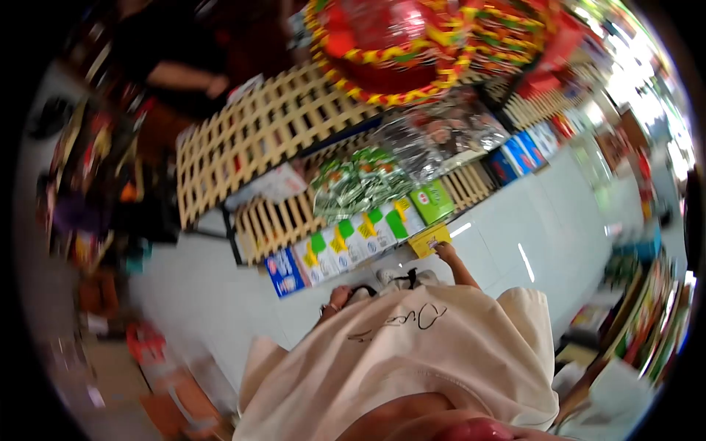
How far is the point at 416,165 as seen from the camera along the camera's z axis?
726 mm

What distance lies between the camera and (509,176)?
93.1cm

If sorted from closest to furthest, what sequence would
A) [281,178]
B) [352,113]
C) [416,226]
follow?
[352,113], [281,178], [416,226]

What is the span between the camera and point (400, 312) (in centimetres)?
29.4

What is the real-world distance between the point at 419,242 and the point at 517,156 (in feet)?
2.347

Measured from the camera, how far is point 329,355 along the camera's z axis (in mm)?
253

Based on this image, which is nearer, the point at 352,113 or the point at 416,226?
the point at 352,113

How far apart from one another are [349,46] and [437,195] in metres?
0.718

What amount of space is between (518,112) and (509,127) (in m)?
0.177

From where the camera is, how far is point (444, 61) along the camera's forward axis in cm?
25.6

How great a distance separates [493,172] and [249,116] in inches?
42.69

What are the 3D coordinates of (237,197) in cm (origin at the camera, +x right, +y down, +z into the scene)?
(-48.4, -9.5, 80.7)

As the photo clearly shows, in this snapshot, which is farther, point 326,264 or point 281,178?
point 326,264

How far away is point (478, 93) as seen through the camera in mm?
783

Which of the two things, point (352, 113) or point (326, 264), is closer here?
point (352, 113)

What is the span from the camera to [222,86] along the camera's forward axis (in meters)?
0.743

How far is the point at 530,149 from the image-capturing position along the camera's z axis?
84.8 centimetres

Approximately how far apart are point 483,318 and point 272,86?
71.7 centimetres

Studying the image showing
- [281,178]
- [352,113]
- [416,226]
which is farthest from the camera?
[416,226]

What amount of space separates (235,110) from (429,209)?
796 mm

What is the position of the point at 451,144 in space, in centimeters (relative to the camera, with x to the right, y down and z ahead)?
(33.2, -27.4, 72.6)

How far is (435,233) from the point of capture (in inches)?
47.81

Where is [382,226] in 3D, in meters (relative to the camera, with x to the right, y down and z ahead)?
(0.098, 0.021, 0.937)
